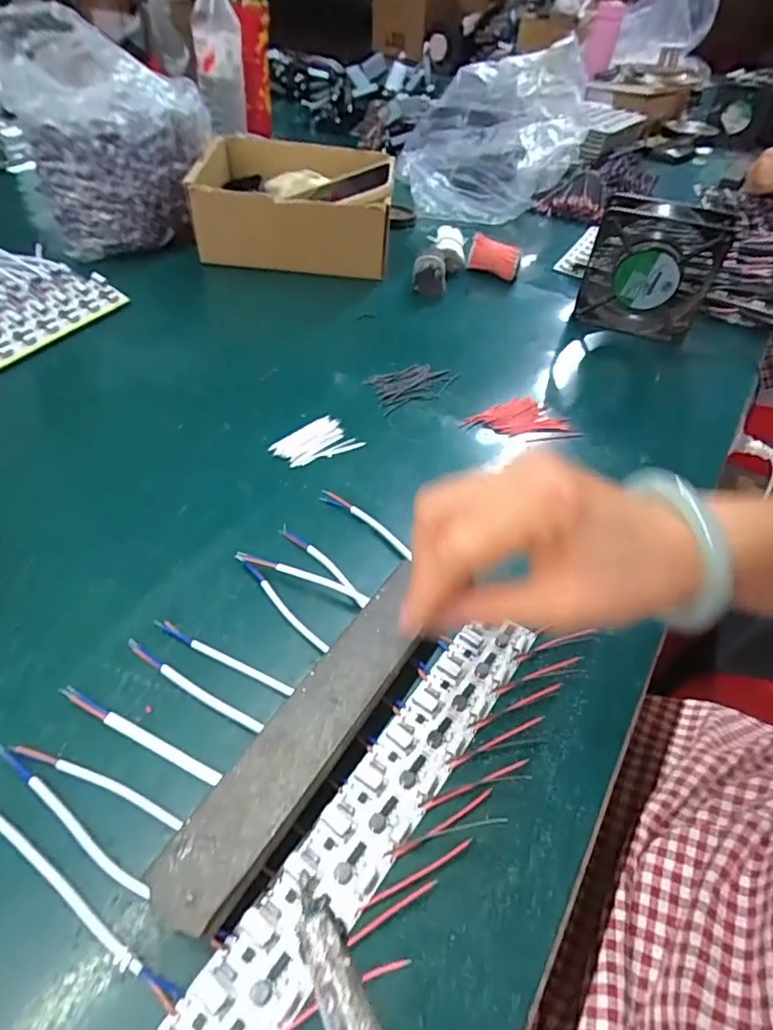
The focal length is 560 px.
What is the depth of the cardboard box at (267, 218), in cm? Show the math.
Endpoints: (184, 188), (390, 209)
Physical span ≈ 24.9 cm
Span in the image = √((390 − 184)² + (209 − 188)²) = 207 px
Distance = focal length × physical span / span in the image = 560 × 24.9 / 207 = 67.4 cm
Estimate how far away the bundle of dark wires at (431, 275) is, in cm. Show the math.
Endpoints: (429, 252), (429, 299)
Physical span ≈ 5.4 cm
Span in the image = 299 − 252 = 47 px
Distance = focal length × physical span / span in the image = 560 × 5.4 / 47 = 64.3 cm
